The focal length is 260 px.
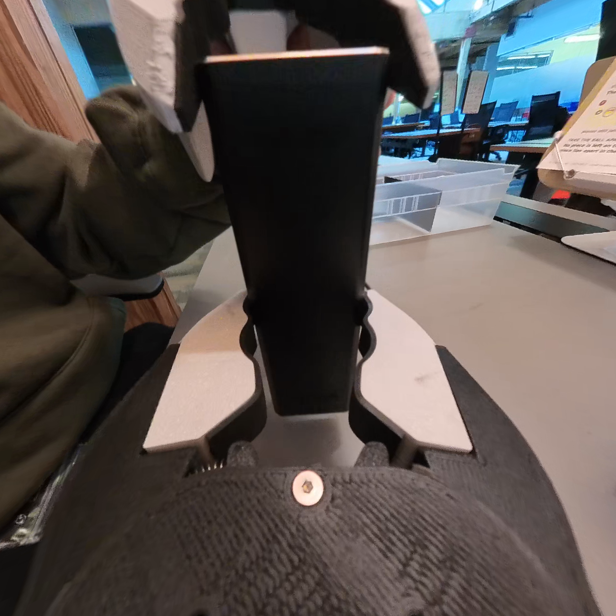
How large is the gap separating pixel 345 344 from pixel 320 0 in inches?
5.17

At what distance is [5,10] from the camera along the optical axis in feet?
1.70

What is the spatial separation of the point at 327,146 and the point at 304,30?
0.287 ft

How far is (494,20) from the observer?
4.88 metres

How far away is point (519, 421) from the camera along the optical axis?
0.591ft

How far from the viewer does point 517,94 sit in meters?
4.91

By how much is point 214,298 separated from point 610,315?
0.45 meters

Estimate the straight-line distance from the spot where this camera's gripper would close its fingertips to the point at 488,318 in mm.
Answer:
232

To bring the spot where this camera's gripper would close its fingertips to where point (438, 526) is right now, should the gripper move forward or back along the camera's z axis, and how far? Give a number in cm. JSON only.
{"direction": "back", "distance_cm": 10.0}

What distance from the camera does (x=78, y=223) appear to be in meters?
0.27

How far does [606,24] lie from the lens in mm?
1249

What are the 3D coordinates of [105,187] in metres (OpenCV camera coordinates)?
(-0.186, -0.111, 0.238)

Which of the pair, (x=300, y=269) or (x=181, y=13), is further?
(x=300, y=269)

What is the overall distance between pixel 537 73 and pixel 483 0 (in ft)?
5.76

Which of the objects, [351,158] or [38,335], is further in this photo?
[38,335]

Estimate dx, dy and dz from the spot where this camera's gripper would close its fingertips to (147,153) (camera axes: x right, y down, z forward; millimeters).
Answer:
(-117, -105, 44)

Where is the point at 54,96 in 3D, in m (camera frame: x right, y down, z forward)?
(-0.595, -0.497, 0.607)

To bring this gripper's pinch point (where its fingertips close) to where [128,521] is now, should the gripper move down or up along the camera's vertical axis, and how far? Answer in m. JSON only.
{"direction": "down", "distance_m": 0.046}

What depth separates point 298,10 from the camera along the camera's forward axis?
0.329 feet

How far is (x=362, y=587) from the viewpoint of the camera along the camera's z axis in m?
0.04

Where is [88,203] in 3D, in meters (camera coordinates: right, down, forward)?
(-0.211, -0.100, 0.248)

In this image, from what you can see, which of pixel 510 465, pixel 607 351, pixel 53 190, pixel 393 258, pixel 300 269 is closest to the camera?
pixel 510 465

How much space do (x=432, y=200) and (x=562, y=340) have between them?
11.61 inches

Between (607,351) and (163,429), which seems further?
(607,351)

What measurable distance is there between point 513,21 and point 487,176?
759.2 cm

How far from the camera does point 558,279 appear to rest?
325mm

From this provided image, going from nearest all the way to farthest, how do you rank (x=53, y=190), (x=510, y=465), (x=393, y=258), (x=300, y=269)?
(x=510, y=465) < (x=300, y=269) < (x=53, y=190) < (x=393, y=258)
